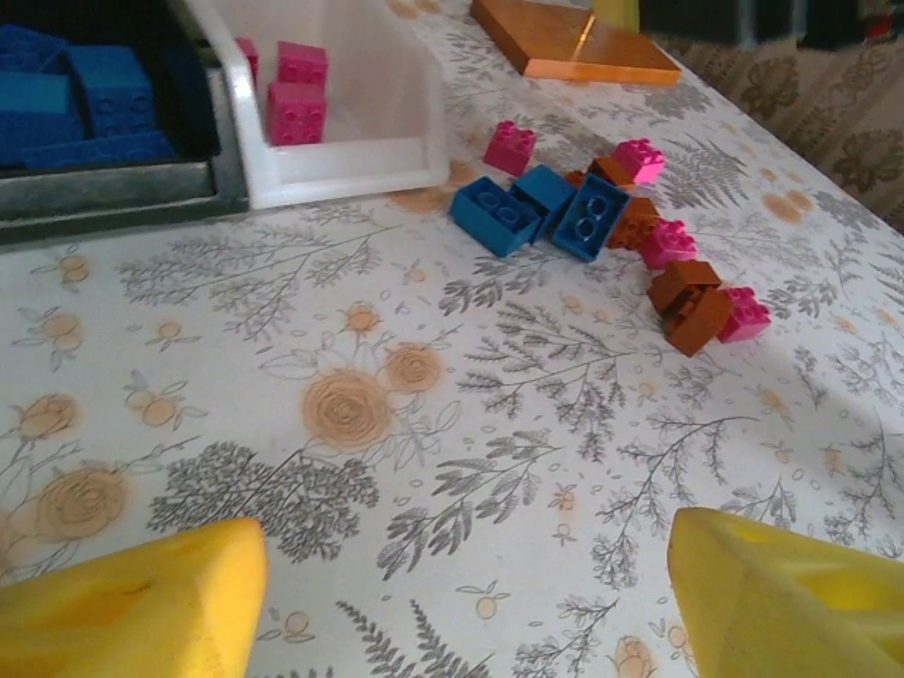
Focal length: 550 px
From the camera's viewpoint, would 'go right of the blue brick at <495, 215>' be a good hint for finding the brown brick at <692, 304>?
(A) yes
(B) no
A

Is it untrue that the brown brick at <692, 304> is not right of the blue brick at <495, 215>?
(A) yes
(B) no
A

